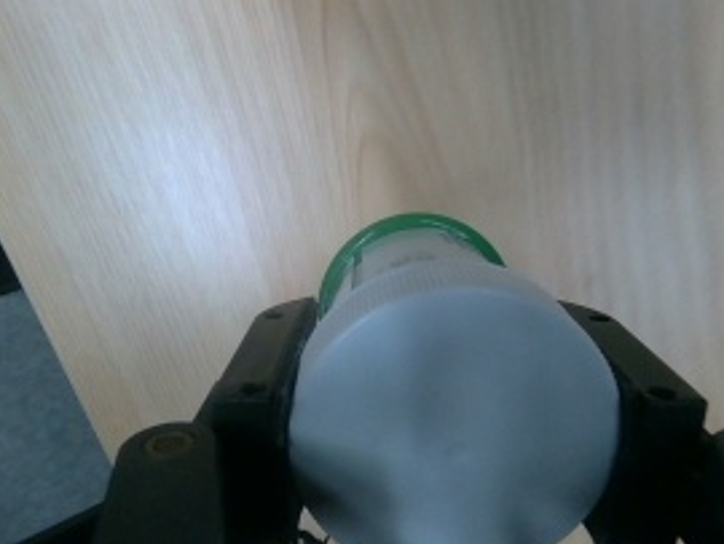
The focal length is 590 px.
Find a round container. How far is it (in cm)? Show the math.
Position in the image: (454, 435)
Edge pixels: (330, 537), (542, 291)
Apparent span = sqrt((542 - 330)**2 + (537 - 291)**2) = 325 px
Physical span ~ 4.4 cm
Distance from the camera = focal length * physical span / apparent span = 590 * 4.4 / 325 = 8.0 cm
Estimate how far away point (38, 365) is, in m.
0.848
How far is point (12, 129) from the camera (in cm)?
17.6
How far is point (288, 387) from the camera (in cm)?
8.3
